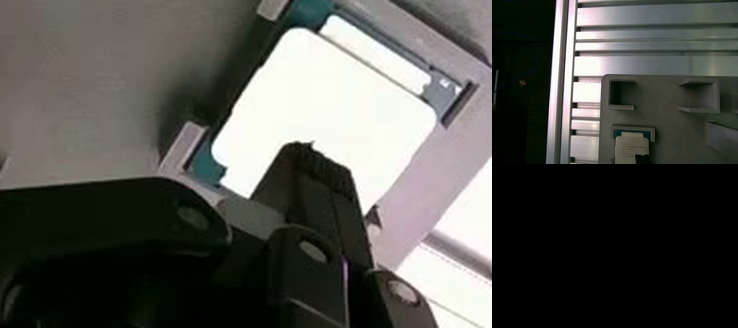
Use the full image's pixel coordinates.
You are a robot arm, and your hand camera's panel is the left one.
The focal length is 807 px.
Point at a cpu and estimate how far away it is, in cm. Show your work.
Position in the image: (334, 102)
Opposite edges: (243, 92), (391, 184)
Apparent span = √((391 - 243)² + (184 - 92)²) = 174 px
Actual span ≈ 4.3 cm
Distance from the camera = focal length × actual span / apparent span = 807 × 4.3 / 174 = 19.9 cm
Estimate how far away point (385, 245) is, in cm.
22.3
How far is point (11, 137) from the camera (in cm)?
20.7
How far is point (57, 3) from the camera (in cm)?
19.0
